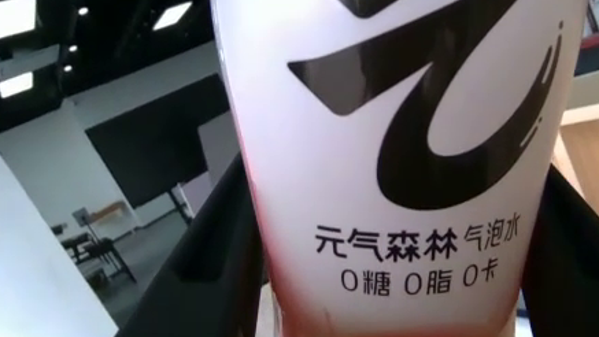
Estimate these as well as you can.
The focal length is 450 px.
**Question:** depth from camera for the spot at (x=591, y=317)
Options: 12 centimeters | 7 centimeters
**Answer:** 7 centimeters

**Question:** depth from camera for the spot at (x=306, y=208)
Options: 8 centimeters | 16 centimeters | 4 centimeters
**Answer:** 8 centimeters

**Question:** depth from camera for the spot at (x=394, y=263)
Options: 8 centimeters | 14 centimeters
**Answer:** 8 centimeters

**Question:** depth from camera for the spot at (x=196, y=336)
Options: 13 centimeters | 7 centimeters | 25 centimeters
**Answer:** 7 centimeters

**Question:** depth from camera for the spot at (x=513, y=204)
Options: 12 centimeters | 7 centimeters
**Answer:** 7 centimeters

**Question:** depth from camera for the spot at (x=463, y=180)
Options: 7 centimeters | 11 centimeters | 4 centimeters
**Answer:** 7 centimeters

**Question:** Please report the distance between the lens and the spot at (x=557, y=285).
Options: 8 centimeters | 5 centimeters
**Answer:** 8 centimeters

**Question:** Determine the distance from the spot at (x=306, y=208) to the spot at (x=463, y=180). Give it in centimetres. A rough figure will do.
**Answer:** 3 centimeters.

